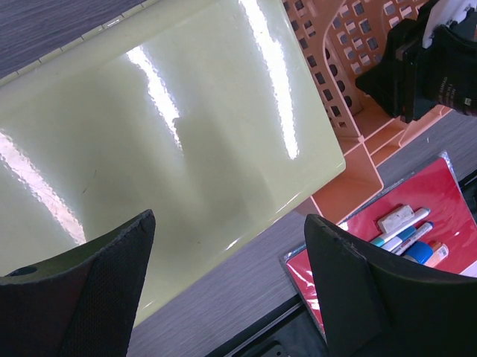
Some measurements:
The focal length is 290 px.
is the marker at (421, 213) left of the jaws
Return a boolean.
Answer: False
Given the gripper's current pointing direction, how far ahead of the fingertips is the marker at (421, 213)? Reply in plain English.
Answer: 0.155 m or so.
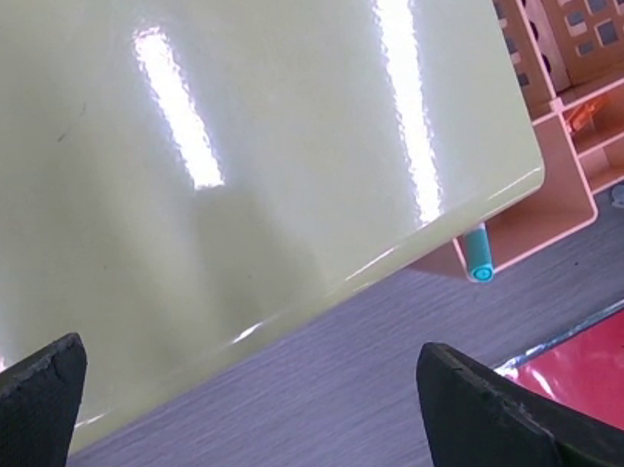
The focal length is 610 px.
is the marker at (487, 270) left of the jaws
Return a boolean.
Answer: False
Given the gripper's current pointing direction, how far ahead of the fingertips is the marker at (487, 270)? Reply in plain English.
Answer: 0.119 m or so.
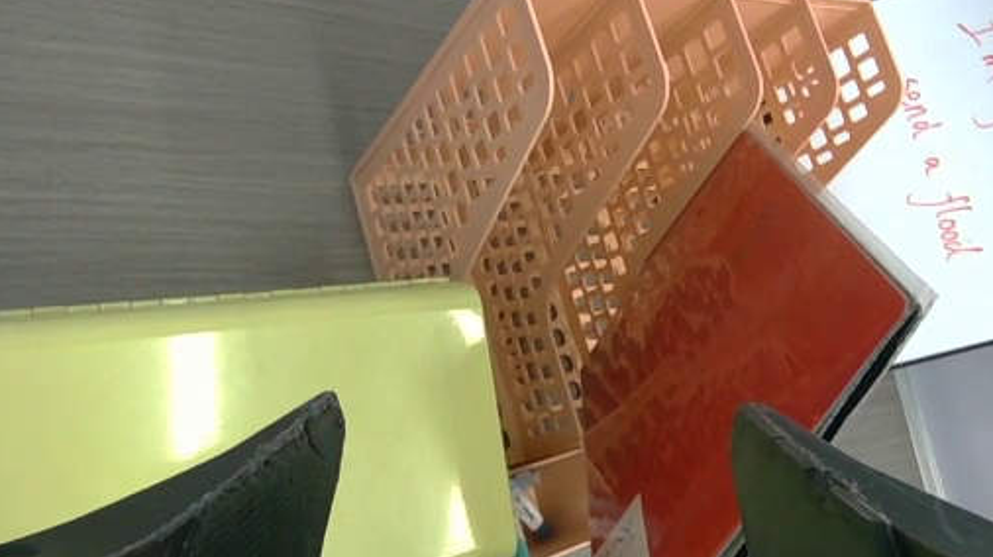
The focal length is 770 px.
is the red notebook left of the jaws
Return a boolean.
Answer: False
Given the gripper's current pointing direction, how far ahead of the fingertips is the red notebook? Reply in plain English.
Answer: 0.160 m or so.
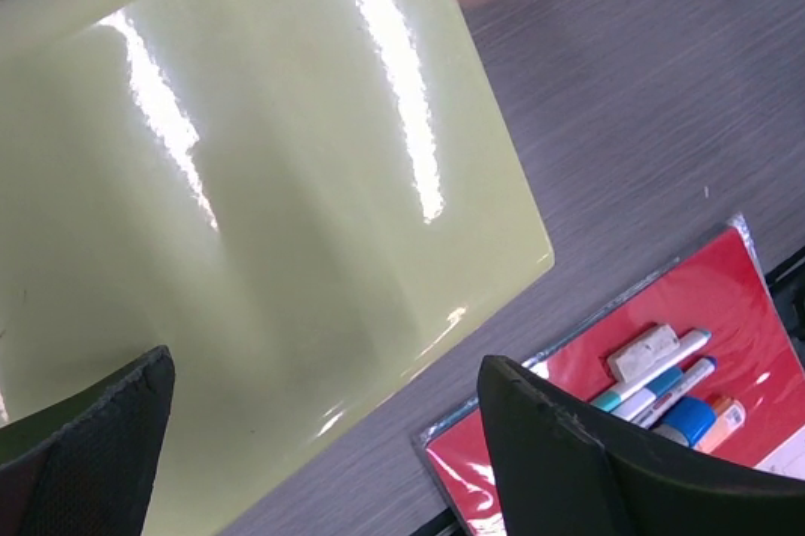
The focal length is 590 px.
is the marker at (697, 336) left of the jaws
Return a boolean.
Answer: False
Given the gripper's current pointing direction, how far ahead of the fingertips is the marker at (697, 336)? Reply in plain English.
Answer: 0.170 m or so.
